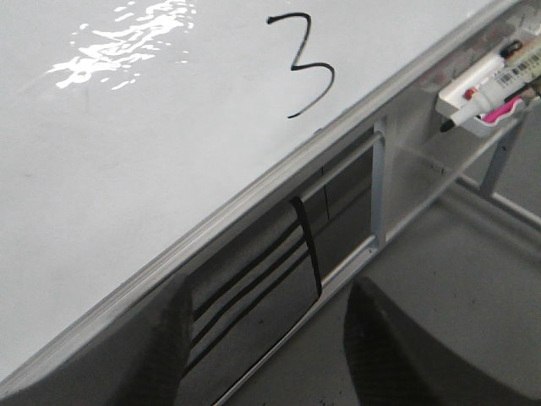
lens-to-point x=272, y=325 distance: 60 centimeters.
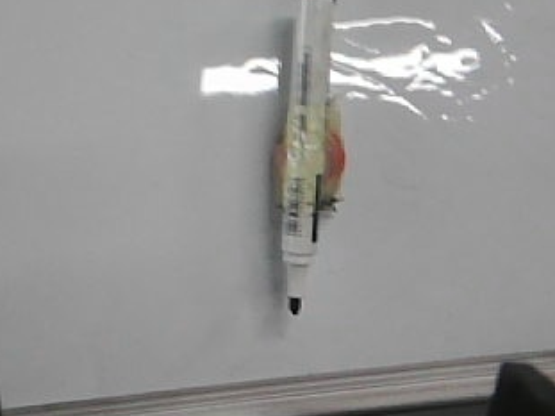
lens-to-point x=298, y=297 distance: 36 centimeters.
